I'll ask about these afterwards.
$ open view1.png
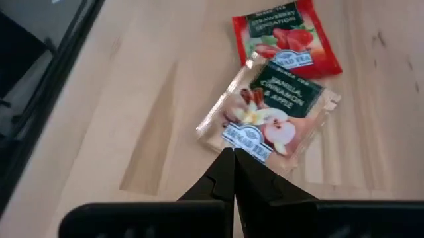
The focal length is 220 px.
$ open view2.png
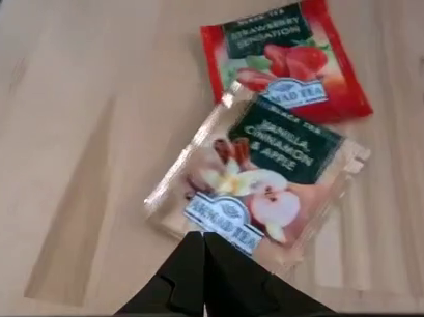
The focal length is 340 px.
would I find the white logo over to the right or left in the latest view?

right

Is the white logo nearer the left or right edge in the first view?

right

